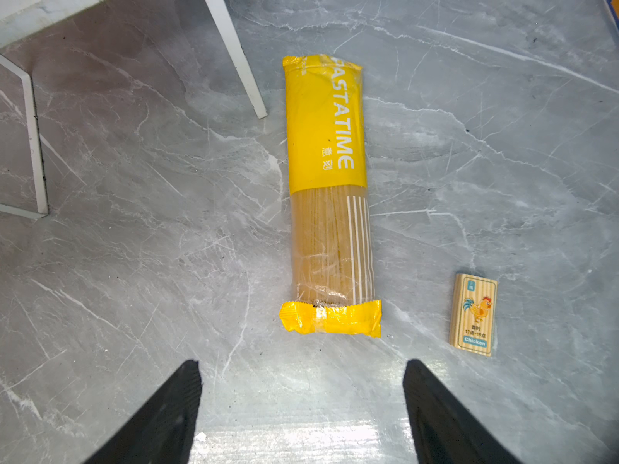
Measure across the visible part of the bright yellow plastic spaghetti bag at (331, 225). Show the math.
Real span ≈ 26.1 cm
Edges: (330, 332), (334, 57)
Span in pixels = √((334 − 330)² + (332 − 57)²) = 275 px
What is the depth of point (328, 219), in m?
0.236
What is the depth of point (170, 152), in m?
0.309
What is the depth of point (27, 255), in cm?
30.3
